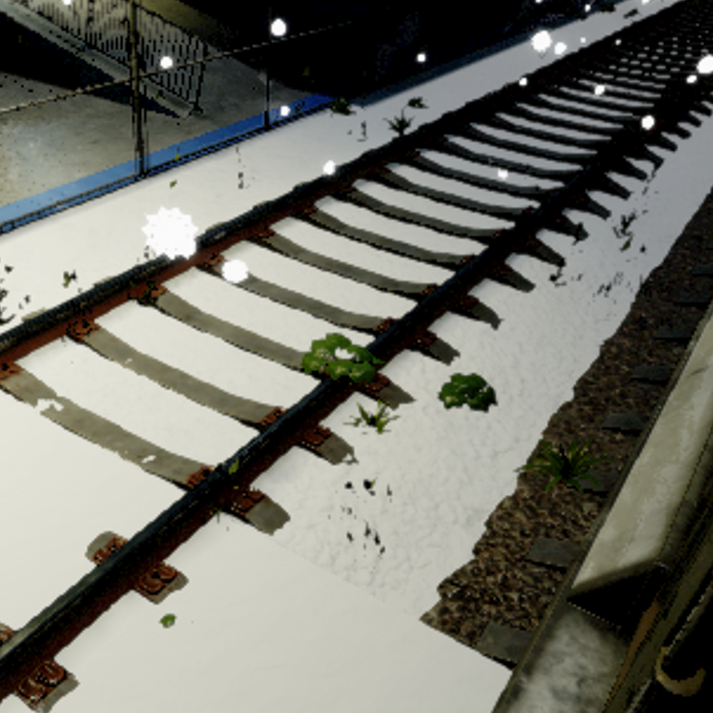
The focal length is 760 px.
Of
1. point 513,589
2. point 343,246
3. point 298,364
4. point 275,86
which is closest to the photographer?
point 513,589

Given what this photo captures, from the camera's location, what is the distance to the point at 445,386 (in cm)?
551

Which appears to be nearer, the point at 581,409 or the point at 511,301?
the point at 581,409

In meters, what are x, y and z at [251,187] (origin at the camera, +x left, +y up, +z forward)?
(1.24, 1.88, 8.91)

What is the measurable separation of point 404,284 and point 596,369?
5.72 feet

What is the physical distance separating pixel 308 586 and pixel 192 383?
2023mm

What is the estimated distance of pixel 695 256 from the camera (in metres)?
8.33

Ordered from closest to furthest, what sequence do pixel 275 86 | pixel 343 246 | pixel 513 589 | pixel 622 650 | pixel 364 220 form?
pixel 622 650, pixel 513 589, pixel 343 246, pixel 364 220, pixel 275 86

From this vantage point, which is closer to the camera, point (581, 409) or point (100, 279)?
point (581, 409)

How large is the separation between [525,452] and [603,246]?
12.0 ft

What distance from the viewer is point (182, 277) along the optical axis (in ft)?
21.7

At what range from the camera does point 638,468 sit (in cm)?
249

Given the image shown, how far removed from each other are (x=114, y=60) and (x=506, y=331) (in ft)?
26.8

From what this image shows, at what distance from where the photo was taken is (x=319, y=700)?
3.21 metres

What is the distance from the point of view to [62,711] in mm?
2987

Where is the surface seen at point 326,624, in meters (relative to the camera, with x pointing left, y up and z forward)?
(0.15, -1.33, 3.59)

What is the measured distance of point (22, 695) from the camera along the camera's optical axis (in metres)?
3.00

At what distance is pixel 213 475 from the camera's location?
13.5 ft

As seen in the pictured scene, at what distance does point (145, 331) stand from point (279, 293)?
1272 mm

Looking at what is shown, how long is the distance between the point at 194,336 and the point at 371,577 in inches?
104

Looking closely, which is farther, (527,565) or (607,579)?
(527,565)

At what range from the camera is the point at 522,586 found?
410 cm

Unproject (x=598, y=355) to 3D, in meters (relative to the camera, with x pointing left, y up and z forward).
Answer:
(-1.93, -0.04, 6.47)
